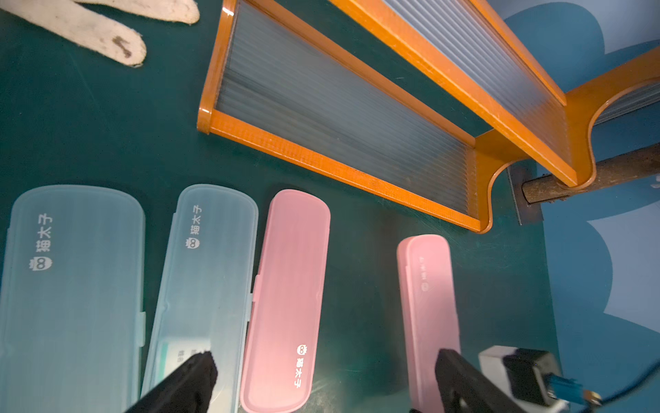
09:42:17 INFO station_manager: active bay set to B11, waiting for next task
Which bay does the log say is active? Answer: The log says the active bay is B11.
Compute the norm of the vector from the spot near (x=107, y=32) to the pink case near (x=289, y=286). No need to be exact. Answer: 278 millimeters
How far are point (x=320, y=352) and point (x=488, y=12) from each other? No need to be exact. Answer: 404 millimeters
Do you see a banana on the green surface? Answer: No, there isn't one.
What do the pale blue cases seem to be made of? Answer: Plastic
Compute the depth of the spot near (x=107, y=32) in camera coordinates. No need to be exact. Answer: 209 millimeters
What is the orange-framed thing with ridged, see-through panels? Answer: A shelf unit
